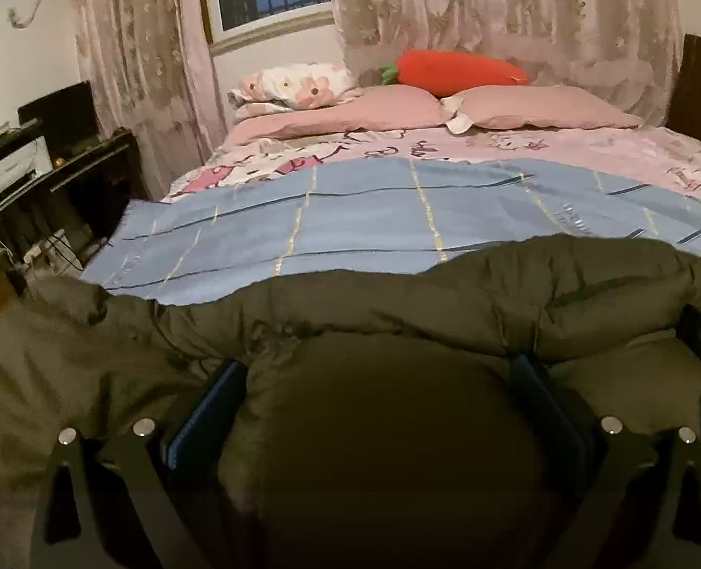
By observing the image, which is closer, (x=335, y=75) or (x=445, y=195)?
(x=445, y=195)

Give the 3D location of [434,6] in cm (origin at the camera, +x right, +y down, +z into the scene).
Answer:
(28.4, -102.1, 81.0)

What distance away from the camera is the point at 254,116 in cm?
88.0

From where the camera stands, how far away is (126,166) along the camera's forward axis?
48.70 inches

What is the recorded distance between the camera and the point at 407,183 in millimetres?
440

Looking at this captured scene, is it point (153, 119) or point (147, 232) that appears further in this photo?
point (153, 119)

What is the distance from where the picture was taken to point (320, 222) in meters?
0.381

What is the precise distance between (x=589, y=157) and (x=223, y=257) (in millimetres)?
698

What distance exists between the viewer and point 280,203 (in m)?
0.457

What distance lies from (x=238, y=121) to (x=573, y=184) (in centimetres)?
97.4

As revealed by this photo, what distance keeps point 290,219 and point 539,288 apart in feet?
1.121

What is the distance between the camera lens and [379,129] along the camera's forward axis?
2.664 ft

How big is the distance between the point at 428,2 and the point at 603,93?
2.722 ft

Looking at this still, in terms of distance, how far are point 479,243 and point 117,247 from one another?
605 millimetres

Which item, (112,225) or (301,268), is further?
(112,225)

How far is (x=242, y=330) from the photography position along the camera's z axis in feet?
0.468

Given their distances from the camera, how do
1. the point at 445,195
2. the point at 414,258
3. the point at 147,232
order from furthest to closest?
the point at 147,232 > the point at 445,195 > the point at 414,258

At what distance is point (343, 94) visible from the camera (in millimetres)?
809

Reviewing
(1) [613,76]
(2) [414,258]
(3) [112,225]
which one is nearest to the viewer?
(2) [414,258]

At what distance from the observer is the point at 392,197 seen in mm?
409

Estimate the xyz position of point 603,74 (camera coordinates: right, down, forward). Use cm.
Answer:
(104.7, -87.9, 79.2)

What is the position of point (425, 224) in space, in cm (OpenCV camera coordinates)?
(8.3, -6.7, 34.5)

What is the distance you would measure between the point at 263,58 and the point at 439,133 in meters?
0.873
